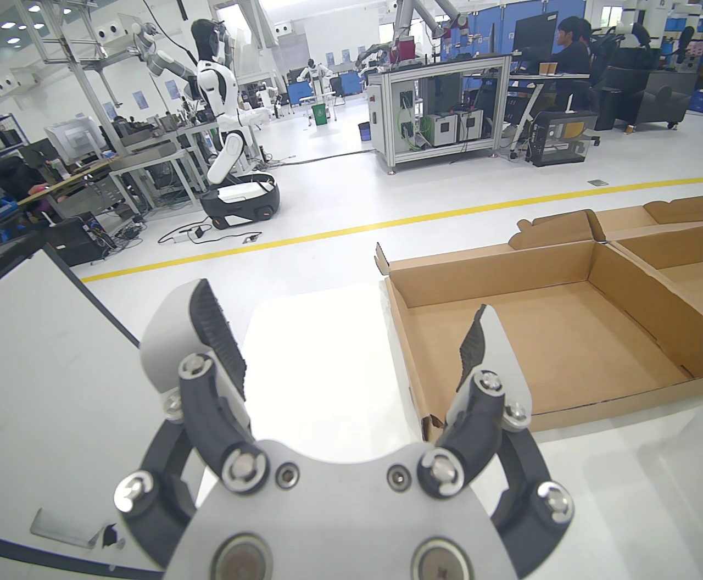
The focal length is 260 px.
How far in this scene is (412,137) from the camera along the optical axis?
2.75 metres

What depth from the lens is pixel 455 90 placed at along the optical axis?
2.80 metres

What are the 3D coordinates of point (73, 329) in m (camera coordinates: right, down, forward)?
(-0.442, 0.058, 0.404)

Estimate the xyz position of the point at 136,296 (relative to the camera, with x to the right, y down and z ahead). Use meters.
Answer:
(-1.521, 0.022, 1.881)

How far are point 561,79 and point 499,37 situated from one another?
0.77 metres

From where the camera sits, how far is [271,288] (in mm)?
1683

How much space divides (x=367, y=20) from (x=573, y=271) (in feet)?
20.57

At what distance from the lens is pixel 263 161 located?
3790 millimetres

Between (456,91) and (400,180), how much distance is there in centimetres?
131.7

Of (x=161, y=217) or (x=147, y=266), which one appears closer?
(x=147, y=266)

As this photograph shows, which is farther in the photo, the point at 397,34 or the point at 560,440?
the point at 397,34

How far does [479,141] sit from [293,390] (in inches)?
129.41

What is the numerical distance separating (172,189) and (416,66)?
329.6cm

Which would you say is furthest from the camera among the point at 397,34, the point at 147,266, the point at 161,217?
the point at 161,217

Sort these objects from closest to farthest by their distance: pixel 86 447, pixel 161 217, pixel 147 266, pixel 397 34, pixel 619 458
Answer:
pixel 619 458, pixel 86 447, pixel 147 266, pixel 397 34, pixel 161 217

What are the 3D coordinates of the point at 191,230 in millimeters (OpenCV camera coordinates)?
(-1508, -635, 2586)

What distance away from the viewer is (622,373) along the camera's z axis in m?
0.27

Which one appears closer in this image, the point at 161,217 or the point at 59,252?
the point at 59,252

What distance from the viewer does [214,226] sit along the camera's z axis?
8.469 ft

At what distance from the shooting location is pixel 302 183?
10.001 ft

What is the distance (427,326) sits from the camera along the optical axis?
38.0cm

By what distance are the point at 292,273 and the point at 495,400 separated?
1.74 meters

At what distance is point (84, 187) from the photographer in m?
2.80
